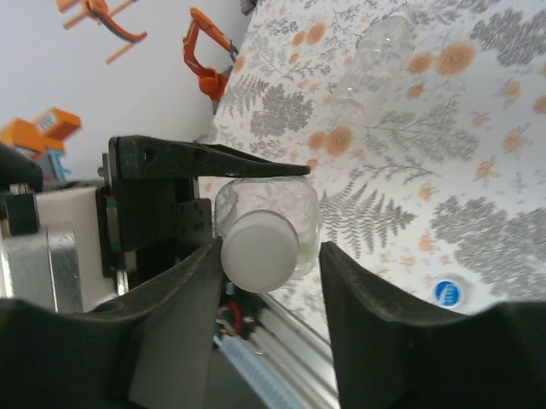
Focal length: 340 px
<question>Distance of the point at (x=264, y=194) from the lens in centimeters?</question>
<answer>17.9</answer>
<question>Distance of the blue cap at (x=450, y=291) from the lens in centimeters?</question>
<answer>32.9</answer>
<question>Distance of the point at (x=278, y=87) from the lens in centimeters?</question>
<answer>61.9</answer>
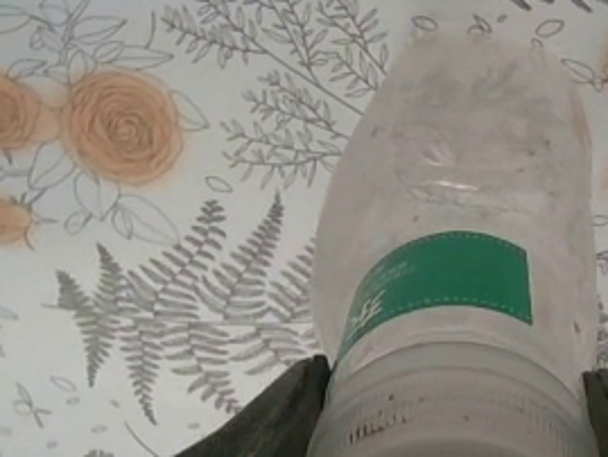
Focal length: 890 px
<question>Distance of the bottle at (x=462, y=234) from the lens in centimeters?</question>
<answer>15.0</answer>
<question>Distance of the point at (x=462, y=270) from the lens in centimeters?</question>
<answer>13.8</answer>
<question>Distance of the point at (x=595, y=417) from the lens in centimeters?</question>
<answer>11.9</answer>
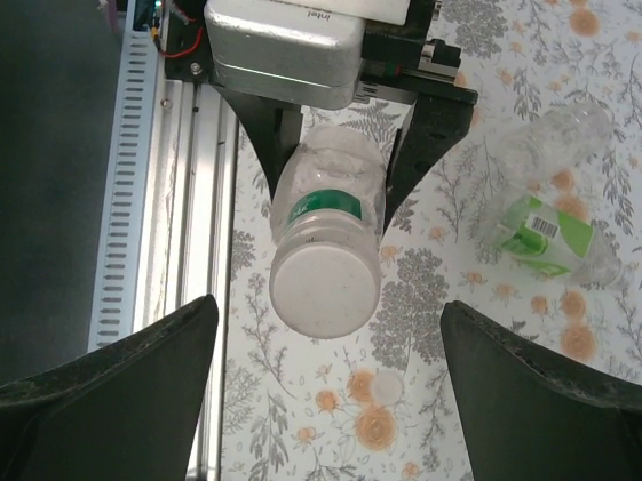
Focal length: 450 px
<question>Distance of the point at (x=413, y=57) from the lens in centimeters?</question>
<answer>11.9</answer>
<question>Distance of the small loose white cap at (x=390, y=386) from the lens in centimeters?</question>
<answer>43.5</answer>
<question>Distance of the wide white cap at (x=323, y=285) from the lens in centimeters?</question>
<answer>15.6</answer>
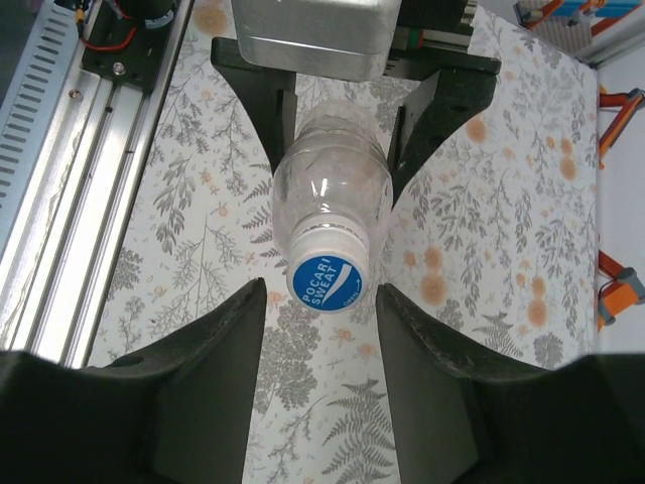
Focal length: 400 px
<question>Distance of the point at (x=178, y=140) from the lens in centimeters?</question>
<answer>43.4</answer>
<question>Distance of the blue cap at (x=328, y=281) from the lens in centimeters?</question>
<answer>14.7</answer>
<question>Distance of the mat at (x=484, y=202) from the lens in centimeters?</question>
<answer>59.1</answer>
